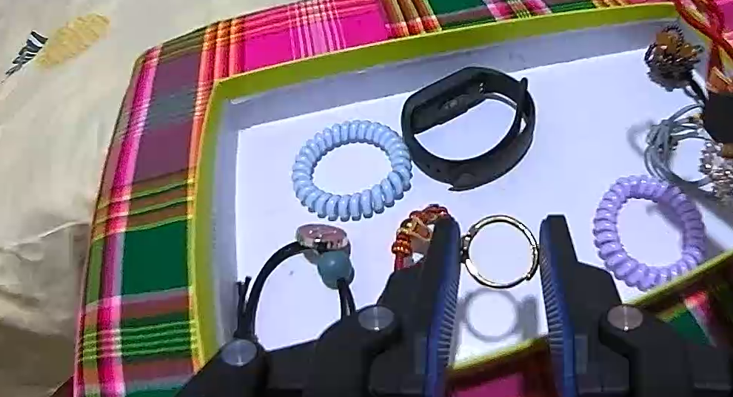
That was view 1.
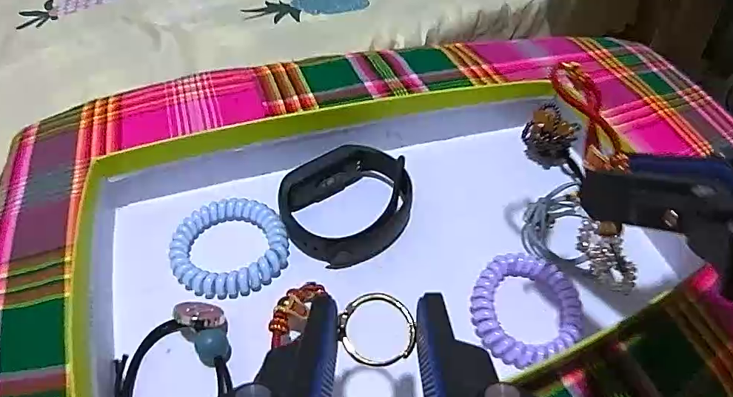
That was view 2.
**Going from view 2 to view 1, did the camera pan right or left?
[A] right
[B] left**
B

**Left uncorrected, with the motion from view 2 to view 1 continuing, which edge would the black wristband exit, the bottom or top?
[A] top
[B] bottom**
A

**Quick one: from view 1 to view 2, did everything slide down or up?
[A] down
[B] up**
A

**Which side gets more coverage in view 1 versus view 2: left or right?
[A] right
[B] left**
B

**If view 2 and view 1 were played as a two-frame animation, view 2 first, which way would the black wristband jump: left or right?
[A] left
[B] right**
B

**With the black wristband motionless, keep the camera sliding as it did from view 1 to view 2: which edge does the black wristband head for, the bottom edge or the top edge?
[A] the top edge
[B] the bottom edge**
B

